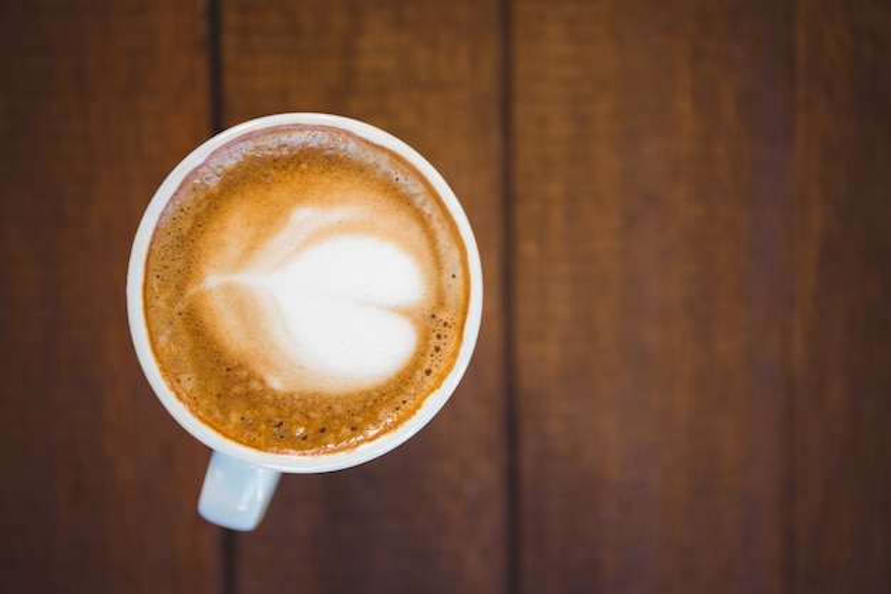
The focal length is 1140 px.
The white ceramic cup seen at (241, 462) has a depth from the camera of 287 mm.
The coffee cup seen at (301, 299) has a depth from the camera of 292 mm.
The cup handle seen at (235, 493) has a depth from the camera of 285 mm.
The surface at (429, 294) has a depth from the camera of 296 mm.
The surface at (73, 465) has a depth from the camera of 332 mm.
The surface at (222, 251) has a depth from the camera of 292 mm.
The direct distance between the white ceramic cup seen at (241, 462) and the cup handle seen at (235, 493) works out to 8 mm.
